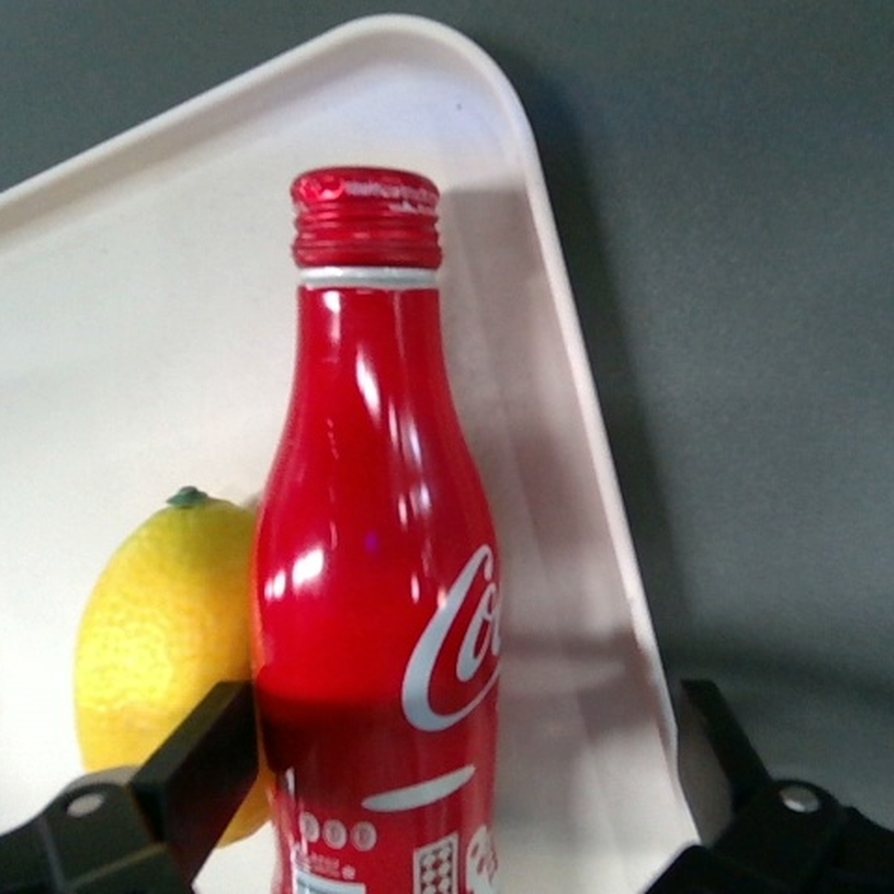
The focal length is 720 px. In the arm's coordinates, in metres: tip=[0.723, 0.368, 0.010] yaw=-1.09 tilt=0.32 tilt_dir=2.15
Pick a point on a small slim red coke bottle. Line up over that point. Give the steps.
Small slim red coke bottle: at (375, 613)
Going straight down, the gripper lands at: (459, 694)
Offset right in the image ~ -0.004 m
Offset up in the image ~ 0.028 m
Image right, in the arm's axes = (cos(yaw), sin(yaw)) = (cos(-1.09), sin(-1.09)) = (0.462, -0.887)
Image up, in the arm's axes = (-sin(yaw), cos(yaw)) = (0.887, 0.462)
Move = offset right * image right + offset up * image up = -0.004 * (0.462, -0.887) + 0.028 * (0.887, 0.462) = (0.023, 0.016) m
New position = tip + move = (0.723, 0.368) + (0.023, 0.016) = (0.746, 0.384) m
Length of the move = sqrt(0.023**2 + 0.016**2) = 0.028 m
Lined up before moving (within 0.02 m)? 0.028 >= 0.02, so no
